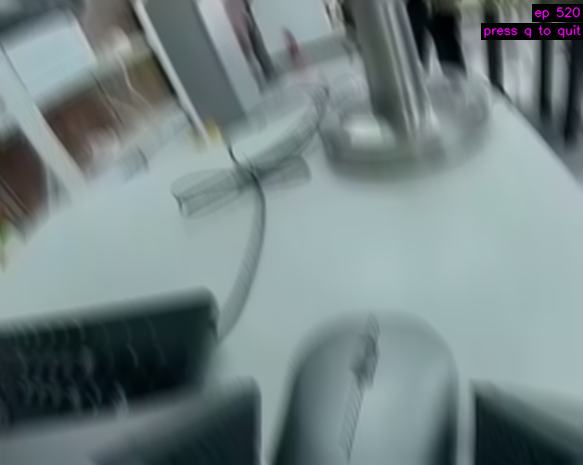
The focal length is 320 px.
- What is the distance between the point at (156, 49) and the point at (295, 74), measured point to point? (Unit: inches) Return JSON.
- {"answer_in": 113.2}
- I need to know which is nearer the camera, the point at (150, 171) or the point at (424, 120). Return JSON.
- {"answer": "point at (424, 120)"}
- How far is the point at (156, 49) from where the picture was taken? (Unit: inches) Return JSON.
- {"answer_in": 67.7}
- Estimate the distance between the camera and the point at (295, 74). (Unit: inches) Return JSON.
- {"answer_in": 166.5}
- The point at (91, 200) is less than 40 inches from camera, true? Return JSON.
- {"answer": true}
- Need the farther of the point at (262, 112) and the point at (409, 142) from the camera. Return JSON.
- {"answer": "point at (262, 112)"}
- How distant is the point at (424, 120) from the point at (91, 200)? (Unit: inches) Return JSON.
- {"answer_in": 17.9}
